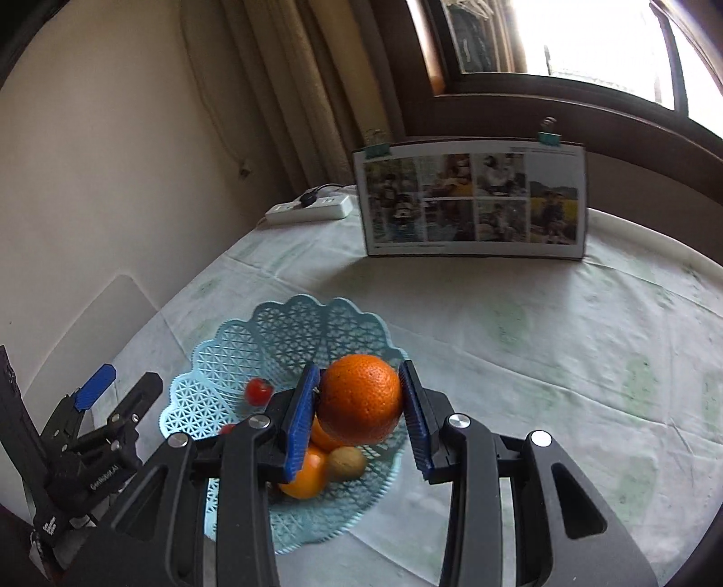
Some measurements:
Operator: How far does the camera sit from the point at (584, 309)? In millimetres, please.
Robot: Roughly 217 mm.
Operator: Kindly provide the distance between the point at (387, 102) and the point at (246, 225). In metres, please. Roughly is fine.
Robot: Roughly 0.58 m.
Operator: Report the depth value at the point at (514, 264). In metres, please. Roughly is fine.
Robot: Somewhere near 0.29 m.
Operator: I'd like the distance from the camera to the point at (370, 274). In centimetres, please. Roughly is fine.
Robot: The point at (370, 274) sits about 35 cm away.
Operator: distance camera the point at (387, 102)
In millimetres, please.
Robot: 637 mm.
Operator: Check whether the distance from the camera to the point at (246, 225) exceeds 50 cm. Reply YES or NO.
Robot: YES
